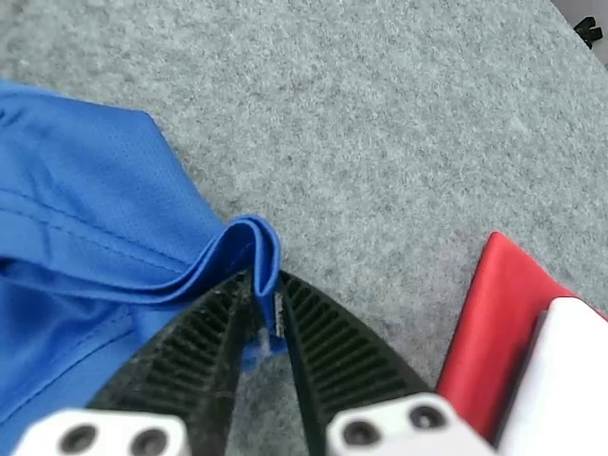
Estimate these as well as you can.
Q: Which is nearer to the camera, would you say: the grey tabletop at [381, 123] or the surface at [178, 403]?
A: the surface at [178, 403]
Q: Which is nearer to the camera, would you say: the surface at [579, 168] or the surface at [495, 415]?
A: the surface at [495, 415]
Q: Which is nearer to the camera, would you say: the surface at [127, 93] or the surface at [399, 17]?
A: the surface at [127, 93]
